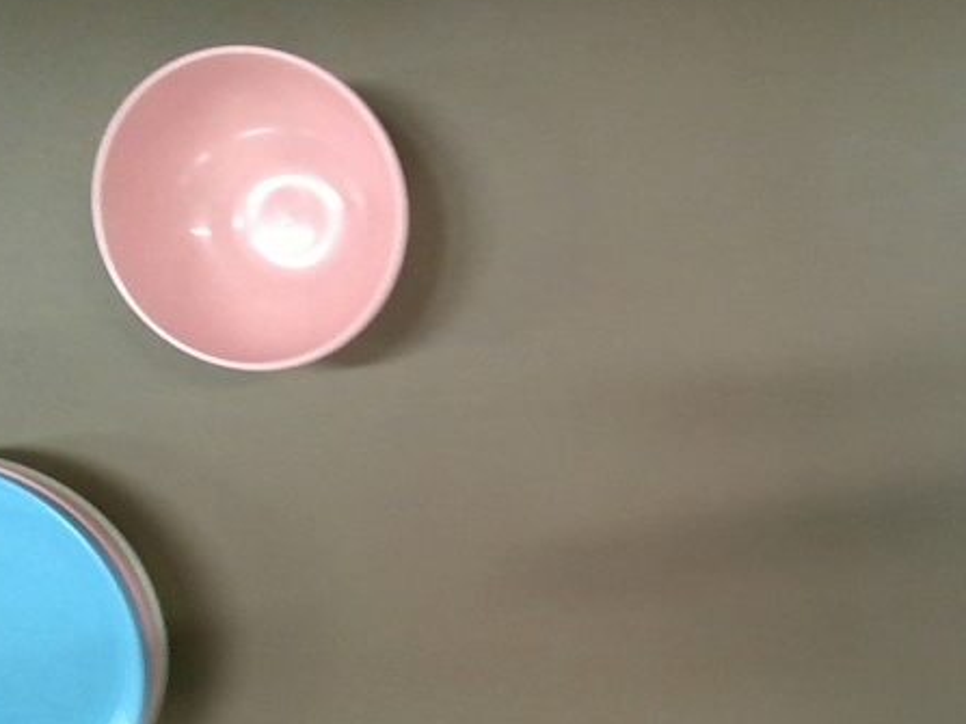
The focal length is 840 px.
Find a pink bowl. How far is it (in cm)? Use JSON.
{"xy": [247, 182], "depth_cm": 39.5}
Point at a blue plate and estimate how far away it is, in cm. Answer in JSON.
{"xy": [7, 694], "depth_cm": 43.8}
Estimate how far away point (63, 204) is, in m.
0.41
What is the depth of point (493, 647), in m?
0.45
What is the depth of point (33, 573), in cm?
42.7
